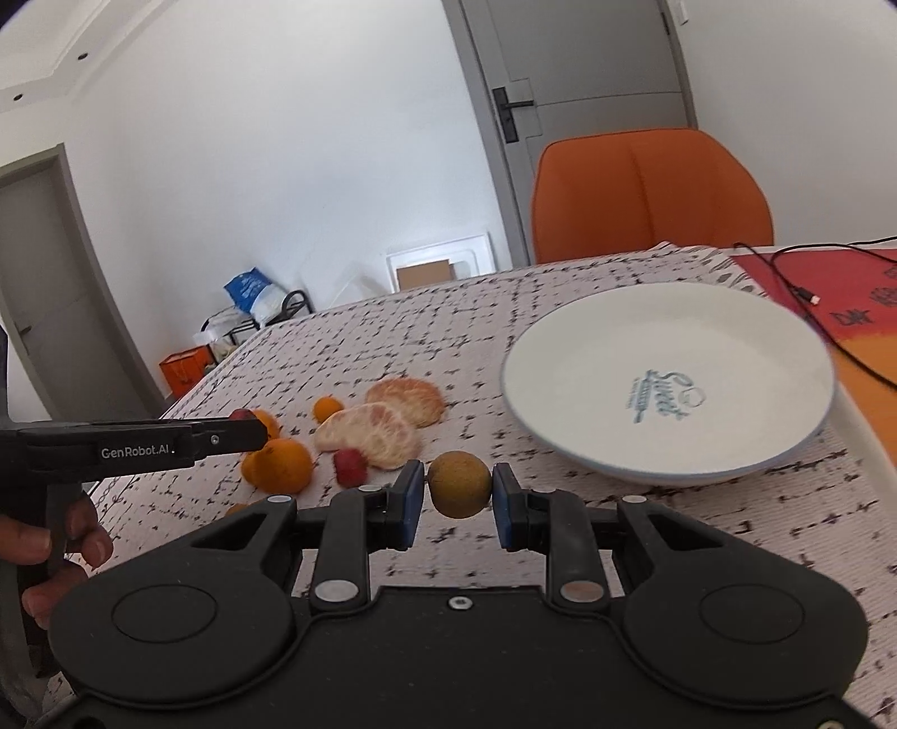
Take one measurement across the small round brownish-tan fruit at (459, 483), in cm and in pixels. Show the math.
Actual size ~ 2.2 cm
Edge pixels: (453, 451), (467, 517)
Size in pixels = sqrt((467 - 453)**2 + (517 - 451)**2) = 67 px
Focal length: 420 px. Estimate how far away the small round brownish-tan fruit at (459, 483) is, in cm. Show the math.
Depth = focal length * actual size / size in pixels = 420 * 2.2 / 67 = 13.8 cm
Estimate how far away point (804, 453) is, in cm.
16.7
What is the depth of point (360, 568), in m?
0.063
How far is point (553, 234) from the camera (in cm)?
66.7
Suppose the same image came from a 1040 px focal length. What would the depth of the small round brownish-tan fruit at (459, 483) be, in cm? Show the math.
Depth = focal length * actual size / size in pixels = 1040 * 2.2 / 67 = 34.1 cm
